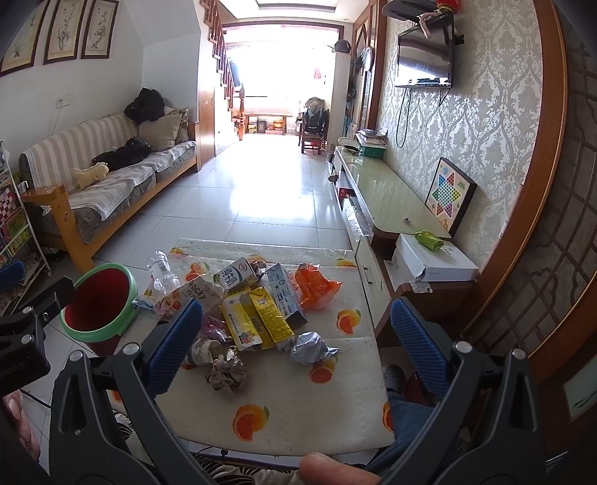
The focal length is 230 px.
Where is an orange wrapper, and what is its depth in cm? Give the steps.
Location: (318, 290)
Opposite edges: (294, 277), (330, 300)
Size in pixels = sqrt((330 - 294)**2 + (300 - 277)**2) = 43 px
Real size ~ 9.5 cm
Depth = focal length * real size / size in pixels = 230 * 9.5 / 43 = 50.8 cm
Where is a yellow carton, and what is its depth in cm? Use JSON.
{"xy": [245, 335], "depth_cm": 36.4}
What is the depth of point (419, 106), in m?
1.19
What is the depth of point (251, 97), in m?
4.05
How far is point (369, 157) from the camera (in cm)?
188.9
